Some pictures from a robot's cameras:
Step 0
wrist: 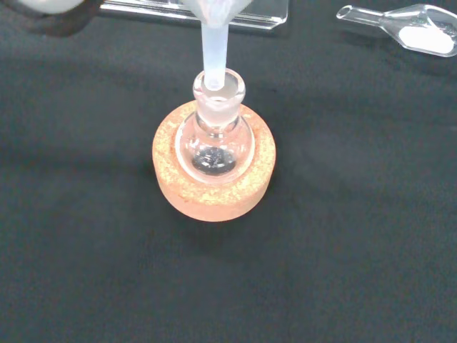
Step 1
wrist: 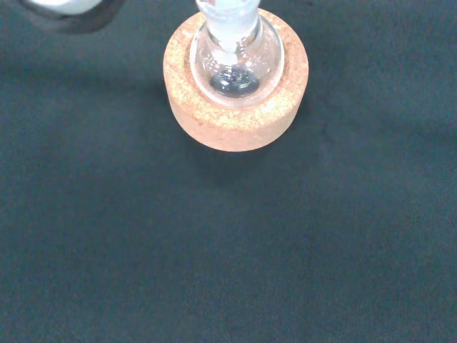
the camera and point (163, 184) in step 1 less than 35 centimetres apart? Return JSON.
{"result": true}
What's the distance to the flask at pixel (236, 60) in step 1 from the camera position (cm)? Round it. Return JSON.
{"result_cm": 22}
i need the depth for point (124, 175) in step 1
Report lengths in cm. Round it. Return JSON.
{"result_cm": 24}
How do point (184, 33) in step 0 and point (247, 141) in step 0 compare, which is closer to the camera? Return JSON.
{"result": "point (247, 141) in step 0"}
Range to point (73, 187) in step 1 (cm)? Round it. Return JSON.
{"result_cm": 24}
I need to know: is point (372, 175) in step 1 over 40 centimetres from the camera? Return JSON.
{"result": false}
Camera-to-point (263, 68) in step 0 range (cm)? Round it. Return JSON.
{"result_cm": 34}
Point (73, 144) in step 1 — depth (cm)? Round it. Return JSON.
{"result_cm": 25}
